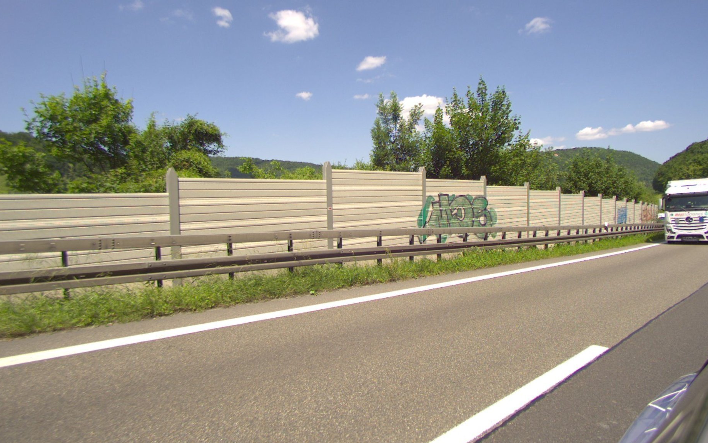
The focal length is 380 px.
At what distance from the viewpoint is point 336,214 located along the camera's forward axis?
1067 cm

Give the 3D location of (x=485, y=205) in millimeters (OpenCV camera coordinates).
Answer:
(5383, -620, 15653)

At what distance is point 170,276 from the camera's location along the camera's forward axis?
6.43 metres

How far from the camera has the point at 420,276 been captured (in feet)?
31.6

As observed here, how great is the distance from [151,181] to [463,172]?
13.7 m

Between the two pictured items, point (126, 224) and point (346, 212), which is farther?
point (346, 212)

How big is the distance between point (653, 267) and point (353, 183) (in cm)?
932

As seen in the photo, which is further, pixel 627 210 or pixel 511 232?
pixel 627 210

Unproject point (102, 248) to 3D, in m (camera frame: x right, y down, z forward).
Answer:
(-3.97, 0.40, 6.02)

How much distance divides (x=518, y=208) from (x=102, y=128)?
55.5 feet

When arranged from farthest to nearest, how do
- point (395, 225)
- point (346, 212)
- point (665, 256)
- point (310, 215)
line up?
point (665, 256), point (395, 225), point (346, 212), point (310, 215)

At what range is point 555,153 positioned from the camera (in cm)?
2741

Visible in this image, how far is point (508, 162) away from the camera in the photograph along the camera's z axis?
17689 millimetres

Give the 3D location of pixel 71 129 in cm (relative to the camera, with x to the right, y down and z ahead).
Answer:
(-897, -282, 1206)

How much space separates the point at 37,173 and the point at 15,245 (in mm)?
10283

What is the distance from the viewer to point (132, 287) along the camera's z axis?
24.7 ft

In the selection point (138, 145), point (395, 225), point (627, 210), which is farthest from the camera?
point (627, 210)

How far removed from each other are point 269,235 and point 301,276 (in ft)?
6.07

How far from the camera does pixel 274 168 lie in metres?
14.1

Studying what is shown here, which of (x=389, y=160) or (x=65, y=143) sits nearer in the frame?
(x=65, y=143)

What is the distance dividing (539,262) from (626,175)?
98.3ft

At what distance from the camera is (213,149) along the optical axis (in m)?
15.3

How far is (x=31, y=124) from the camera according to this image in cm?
1192
